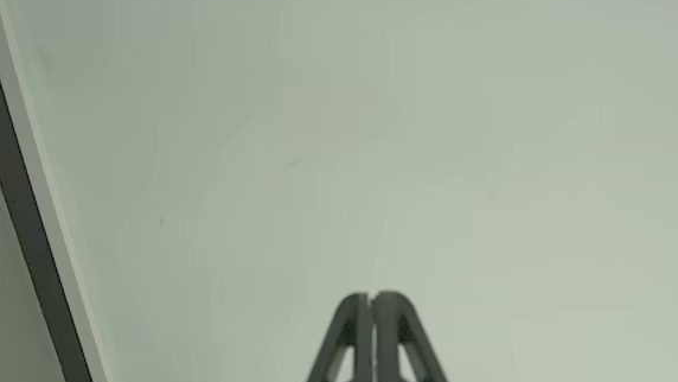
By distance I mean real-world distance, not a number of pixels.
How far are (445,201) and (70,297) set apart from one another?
51.0 centimetres

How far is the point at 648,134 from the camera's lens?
64.7 cm

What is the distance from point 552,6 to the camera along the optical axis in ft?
2.02

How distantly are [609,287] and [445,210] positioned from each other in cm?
23.9

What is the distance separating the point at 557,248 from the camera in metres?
0.70

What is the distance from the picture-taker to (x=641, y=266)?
2.299ft

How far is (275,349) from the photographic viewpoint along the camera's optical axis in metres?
0.79

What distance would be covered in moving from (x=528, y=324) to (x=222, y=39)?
1.688 feet

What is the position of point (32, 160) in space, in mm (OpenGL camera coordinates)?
(-368, 35, -710)

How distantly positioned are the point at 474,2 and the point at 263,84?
9.54 inches

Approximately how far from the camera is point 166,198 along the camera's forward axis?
28.52 inches

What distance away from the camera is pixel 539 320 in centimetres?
73.8

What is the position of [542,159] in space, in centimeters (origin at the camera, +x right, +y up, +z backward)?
(23.6, 3.6, -66.8)

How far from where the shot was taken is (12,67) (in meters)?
0.68

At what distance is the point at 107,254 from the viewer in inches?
29.86

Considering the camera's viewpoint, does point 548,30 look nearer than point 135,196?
Yes

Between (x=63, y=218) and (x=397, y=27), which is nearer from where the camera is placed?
(x=397, y=27)

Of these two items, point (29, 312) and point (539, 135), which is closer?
point (539, 135)

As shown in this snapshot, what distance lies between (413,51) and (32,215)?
1.661 ft

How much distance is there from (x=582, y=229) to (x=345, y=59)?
347mm

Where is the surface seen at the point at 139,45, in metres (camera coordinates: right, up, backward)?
(-0.220, 0.158, -0.666)
